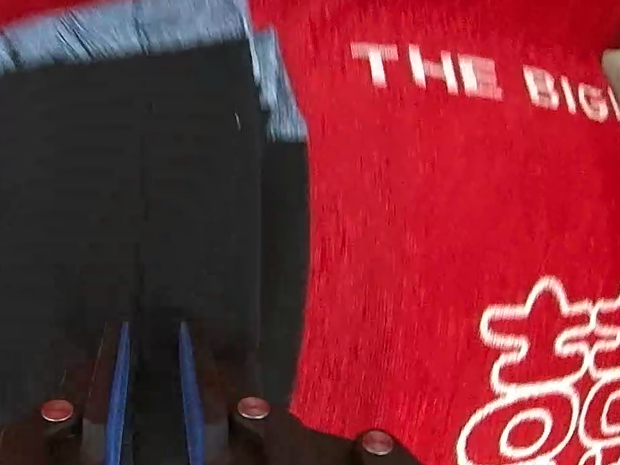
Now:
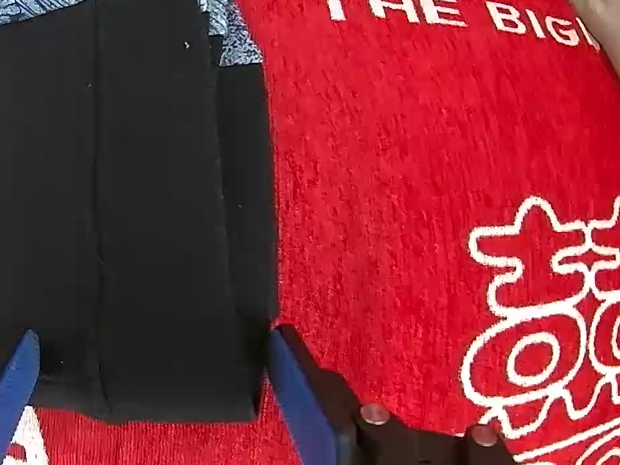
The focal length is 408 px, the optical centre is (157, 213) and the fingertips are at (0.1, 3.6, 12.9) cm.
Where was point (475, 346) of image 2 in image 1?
[473, 420]
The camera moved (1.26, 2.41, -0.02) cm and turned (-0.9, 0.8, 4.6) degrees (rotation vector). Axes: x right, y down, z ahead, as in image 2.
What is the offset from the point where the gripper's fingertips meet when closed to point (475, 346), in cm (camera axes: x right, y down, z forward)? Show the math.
In image 1: (473, 420)
Lens distortion: too large to triangulate
Depth by eye ≈ 13.8 cm
Right of the camera ≈ 14.7 cm
Down from the camera ≈ 6.2 cm
Offset = (right, down, depth) - fingertips = (14.7, 6.2, 13.8) - (0.1, 3.6, 12.9) = (14.6, 2.6, 0.9) cm
Would the fingertips close on that exact spot? no
